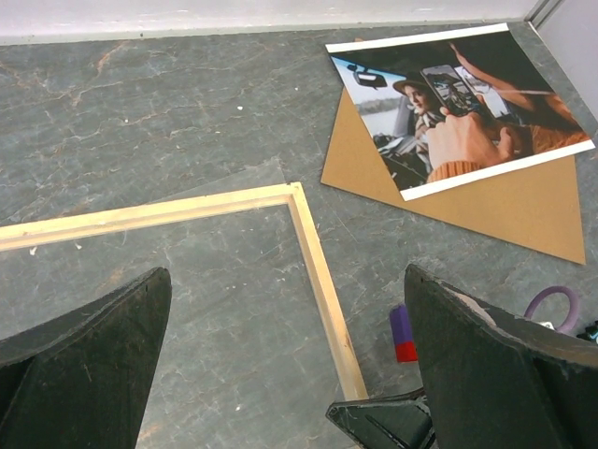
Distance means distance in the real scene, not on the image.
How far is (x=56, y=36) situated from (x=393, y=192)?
0.536m

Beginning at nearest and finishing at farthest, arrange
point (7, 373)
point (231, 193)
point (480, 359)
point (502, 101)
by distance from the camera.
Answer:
point (7, 373) < point (480, 359) < point (231, 193) < point (502, 101)

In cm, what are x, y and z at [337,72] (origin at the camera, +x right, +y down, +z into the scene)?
(6.2, -24.5, 65.4)

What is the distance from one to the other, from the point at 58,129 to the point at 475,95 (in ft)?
2.114

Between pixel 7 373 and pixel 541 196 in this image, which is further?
pixel 541 196

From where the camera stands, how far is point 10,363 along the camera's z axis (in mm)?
66

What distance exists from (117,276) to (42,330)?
0.397 meters

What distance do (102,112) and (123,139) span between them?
5.3cm

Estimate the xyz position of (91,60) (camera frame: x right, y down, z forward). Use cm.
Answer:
(-29.8, -23.5, 57.0)

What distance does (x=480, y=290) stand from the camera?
54.2 cm

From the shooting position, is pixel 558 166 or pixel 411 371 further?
pixel 558 166

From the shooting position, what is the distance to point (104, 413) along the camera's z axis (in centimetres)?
9.4

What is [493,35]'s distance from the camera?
77.3 centimetres

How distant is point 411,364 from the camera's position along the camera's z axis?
481 millimetres

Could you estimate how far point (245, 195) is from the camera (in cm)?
52.3

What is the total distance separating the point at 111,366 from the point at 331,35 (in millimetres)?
697

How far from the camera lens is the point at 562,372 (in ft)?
0.208

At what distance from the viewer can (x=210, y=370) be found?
1.422 feet

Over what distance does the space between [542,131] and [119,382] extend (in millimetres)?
769

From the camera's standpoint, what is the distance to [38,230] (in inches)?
17.84

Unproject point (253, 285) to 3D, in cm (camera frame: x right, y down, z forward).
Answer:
(-5.4, 7.3, 48.2)

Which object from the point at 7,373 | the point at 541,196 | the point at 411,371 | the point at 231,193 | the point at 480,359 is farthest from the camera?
the point at 541,196

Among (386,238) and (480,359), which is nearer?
(480,359)
